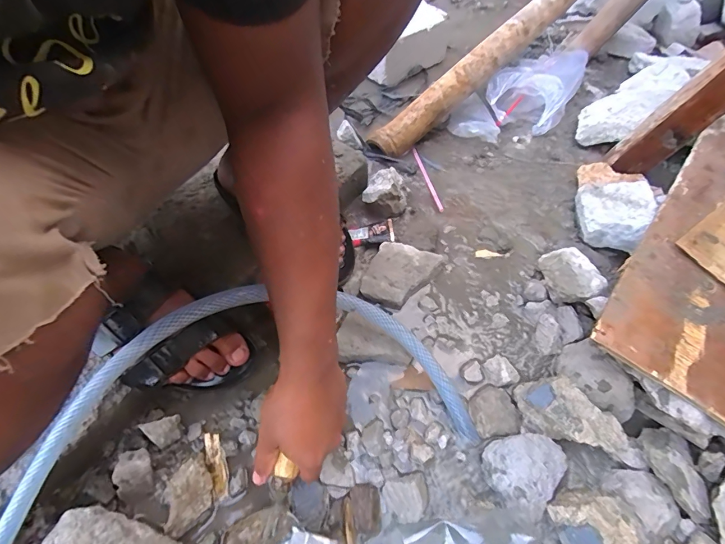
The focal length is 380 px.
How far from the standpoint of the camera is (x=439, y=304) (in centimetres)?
54.1

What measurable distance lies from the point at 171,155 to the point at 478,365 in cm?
41.6

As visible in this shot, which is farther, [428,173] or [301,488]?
[428,173]

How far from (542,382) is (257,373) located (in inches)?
13.74

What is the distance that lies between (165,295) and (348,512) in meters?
0.305

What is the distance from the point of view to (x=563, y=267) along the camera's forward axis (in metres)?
0.527

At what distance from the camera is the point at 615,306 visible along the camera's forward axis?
43.2 centimetres

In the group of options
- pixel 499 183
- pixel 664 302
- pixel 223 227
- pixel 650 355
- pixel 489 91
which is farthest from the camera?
pixel 489 91

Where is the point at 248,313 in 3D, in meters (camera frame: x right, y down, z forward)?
(-0.155, 0.057, 0.528)

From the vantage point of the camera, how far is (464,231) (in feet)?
2.032

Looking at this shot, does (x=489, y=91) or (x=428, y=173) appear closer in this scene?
(x=428, y=173)

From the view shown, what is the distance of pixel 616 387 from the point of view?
43.6cm

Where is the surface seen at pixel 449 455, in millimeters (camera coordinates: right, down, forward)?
(100, 209, 437)

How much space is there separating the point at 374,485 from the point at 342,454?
0.047 meters

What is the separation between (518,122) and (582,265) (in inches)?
16.89

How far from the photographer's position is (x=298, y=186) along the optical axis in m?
0.291

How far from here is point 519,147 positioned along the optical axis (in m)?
0.760

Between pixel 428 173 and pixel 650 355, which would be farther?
pixel 428 173

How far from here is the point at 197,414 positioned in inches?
18.25

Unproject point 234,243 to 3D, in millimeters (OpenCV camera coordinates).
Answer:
(-175, -38, 526)

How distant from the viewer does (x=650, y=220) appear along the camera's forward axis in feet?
1.784

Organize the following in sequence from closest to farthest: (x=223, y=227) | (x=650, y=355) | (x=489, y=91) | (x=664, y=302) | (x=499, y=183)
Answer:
(x=650, y=355) < (x=664, y=302) < (x=223, y=227) < (x=499, y=183) < (x=489, y=91)

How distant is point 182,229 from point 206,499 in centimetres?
34.0
